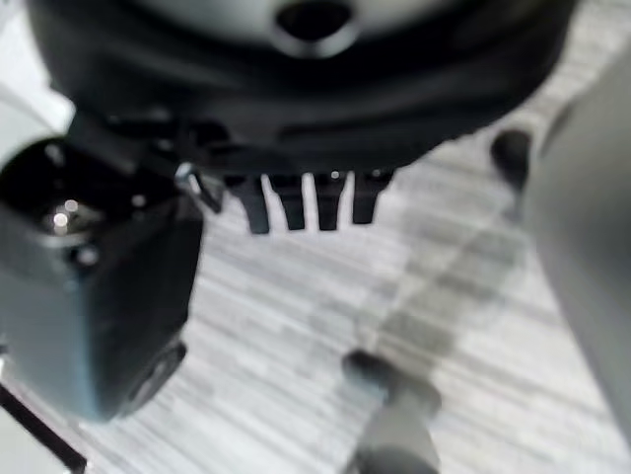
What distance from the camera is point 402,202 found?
0.57m

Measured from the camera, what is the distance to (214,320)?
73.6 cm

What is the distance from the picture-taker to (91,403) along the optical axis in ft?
0.27

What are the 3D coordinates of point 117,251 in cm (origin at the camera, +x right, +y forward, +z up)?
(-4.3, 6.6, -0.1)

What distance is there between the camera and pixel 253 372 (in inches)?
27.53

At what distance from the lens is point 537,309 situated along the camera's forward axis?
0.50 meters

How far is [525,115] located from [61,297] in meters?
0.65

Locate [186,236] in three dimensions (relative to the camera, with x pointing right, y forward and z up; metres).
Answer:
(-0.039, 0.090, 0.003)

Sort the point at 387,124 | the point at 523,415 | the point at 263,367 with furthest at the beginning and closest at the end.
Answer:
the point at 263,367 → the point at 523,415 → the point at 387,124

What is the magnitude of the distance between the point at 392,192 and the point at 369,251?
0.12 meters

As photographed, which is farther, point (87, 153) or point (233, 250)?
point (233, 250)

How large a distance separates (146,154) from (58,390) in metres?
0.07

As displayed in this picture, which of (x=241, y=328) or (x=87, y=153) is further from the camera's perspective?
(x=241, y=328)

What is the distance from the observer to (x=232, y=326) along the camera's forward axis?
71.7 cm

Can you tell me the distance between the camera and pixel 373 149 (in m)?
0.07

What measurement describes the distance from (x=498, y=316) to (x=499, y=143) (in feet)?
0.99

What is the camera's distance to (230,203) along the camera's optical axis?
0.72m

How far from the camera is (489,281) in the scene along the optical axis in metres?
0.52

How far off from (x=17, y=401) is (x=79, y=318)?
1.33 meters

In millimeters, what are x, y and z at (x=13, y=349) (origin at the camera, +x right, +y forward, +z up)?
(-73, 71, -25)

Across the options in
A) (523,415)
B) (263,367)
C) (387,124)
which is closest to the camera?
(387,124)

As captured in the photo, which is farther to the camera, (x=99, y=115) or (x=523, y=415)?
(x=523, y=415)

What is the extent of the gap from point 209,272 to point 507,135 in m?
0.69
